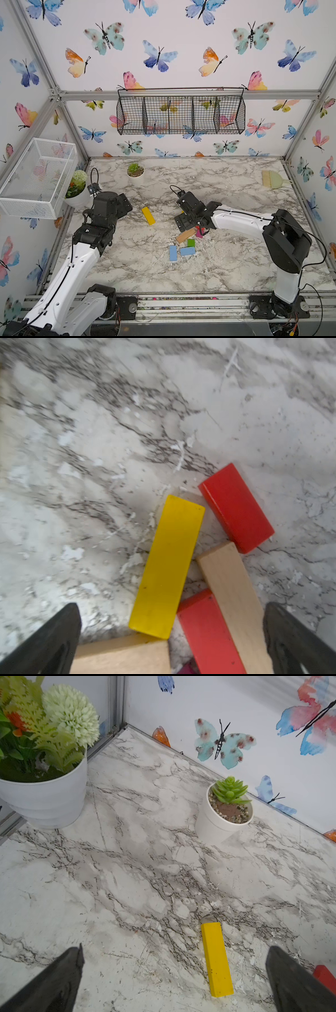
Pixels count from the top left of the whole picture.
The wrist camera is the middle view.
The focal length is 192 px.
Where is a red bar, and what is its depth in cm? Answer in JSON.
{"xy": [209, 636], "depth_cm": 13.5}
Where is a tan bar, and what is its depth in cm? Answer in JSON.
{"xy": [231, 597], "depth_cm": 13.8}
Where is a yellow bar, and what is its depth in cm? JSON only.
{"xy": [166, 565], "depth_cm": 13.6}
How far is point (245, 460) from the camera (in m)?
0.164
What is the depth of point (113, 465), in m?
0.153
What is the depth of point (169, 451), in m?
0.159
